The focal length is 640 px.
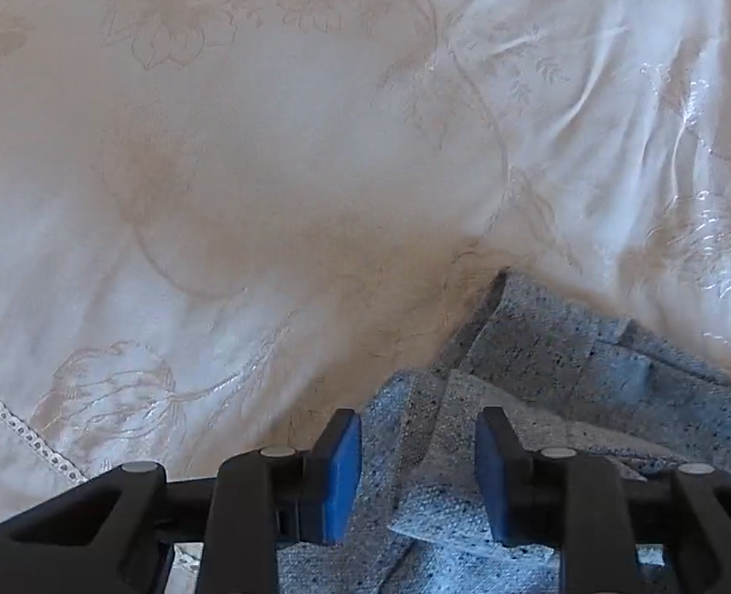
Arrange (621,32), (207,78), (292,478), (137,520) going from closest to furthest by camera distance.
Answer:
1. (137,520)
2. (292,478)
3. (207,78)
4. (621,32)

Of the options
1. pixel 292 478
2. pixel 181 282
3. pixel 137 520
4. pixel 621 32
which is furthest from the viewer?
pixel 621 32

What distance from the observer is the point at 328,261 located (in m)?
0.24

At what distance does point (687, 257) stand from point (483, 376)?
0.402 feet

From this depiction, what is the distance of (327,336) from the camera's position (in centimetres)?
22.6

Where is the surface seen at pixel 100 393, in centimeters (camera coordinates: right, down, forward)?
(-9.5, 3.5, 21.0)

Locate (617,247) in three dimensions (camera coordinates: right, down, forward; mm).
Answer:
(109, -21, 258)

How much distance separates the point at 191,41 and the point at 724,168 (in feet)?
0.90

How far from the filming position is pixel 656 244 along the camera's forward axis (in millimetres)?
262

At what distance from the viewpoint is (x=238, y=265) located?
232 millimetres

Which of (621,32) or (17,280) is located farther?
(621,32)

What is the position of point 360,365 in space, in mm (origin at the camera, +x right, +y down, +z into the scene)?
(-2, 24, 224)

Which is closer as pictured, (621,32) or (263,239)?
(263,239)

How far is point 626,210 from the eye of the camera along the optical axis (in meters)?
0.27

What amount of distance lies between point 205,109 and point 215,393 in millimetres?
120

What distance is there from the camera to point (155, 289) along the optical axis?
0.23 metres

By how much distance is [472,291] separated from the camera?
0.780 ft

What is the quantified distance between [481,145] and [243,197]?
10.5 centimetres

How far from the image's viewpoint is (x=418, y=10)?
0.961ft

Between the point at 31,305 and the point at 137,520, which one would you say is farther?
the point at 31,305

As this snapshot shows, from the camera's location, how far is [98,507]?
87mm

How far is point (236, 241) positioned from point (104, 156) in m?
0.07

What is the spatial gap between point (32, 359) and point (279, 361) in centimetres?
9.4
